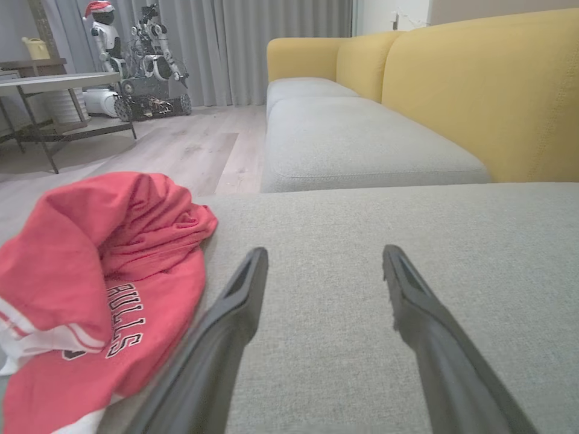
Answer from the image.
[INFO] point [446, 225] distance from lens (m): 0.3
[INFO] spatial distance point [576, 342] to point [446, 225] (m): 0.2
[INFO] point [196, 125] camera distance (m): 2.7
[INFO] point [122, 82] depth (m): 2.9
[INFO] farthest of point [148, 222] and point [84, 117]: point [84, 117]
